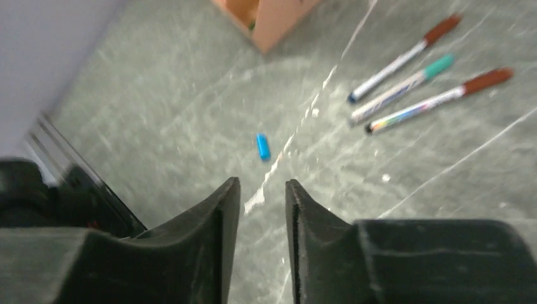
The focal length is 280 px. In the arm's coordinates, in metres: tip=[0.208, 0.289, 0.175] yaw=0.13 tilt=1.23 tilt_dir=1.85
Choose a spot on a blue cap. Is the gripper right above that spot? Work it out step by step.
Blue cap: pixel (441, 64)
Going straight down, the gripper lands at: (330, 214)
Error right in the picture ≈ 0.129 m
Error up in the picture ≈ 0.147 m
Picture right, in the arm's axes = (cos(yaw), sin(yaw)) = (cos(0.13), sin(0.13)) = (0.992, 0.130)
Picture up, in the arm's axes = (-sin(yaw), cos(yaw)) = (-0.130, 0.992)
Move = error right * picture right + error up * picture up = 0.129 * (0.992, 0.130) + 0.147 * (-0.130, 0.992) = (0.109, 0.163) m
Target = tip + move = (0.208, 0.289) + (0.109, 0.163) = (0.317, 0.452) m
Length of the move = sqrt(0.109^2 + 0.163^2) = 0.196 m
Lined up (within 0.02 m)? 0.196 >= 0.02, so no
